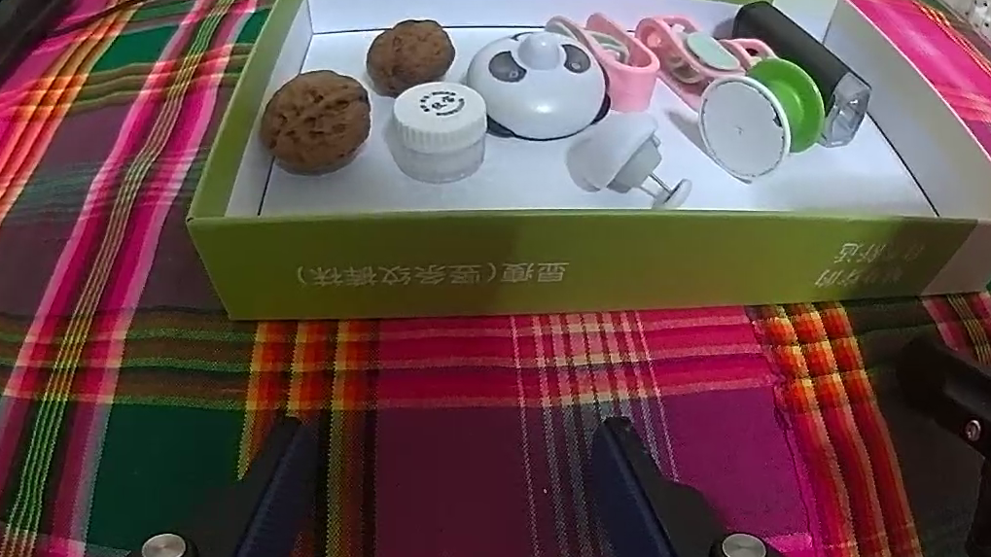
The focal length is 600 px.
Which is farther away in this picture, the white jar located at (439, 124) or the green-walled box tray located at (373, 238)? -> The white jar
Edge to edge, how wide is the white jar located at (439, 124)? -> 1.1 inches
